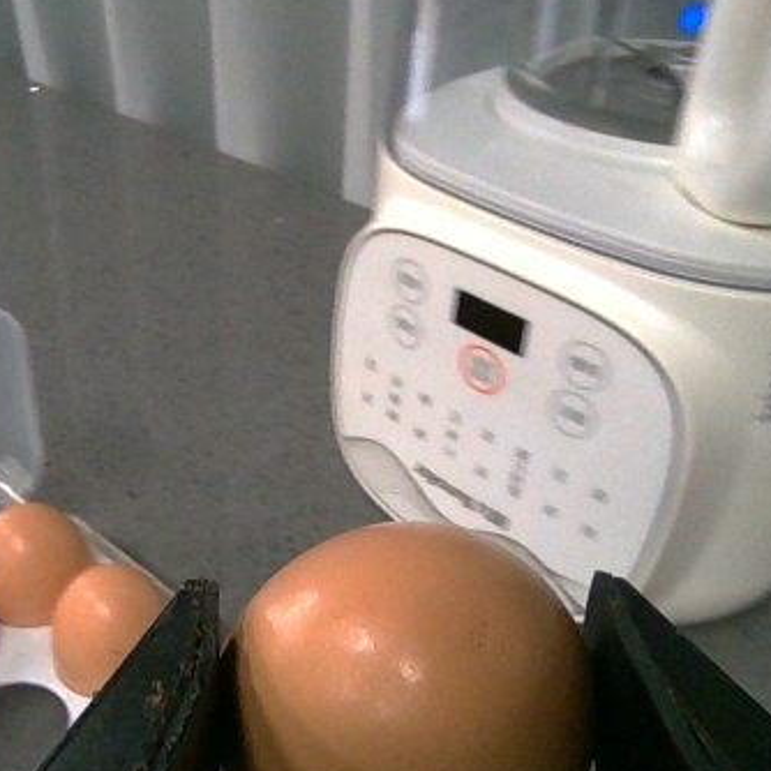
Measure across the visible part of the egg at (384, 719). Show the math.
Actual span ≈ 3.6 cm
Edge pixels: (226, 716), (591, 723)
Apparent span = √((591 - 226)² + (723 - 716)²) = 365 px
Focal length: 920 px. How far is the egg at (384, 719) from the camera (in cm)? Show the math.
Depth = focal length · actual span / apparent span = 920 · 3.6 / 365 = 9.1 cm
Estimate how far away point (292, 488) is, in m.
0.441
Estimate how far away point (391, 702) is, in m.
0.085
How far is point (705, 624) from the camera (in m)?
0.373
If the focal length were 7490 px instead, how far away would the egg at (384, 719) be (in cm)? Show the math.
Depth = focal length · actual span / apparent span = 7490 · 3.6 / 365 = 73.9 cm
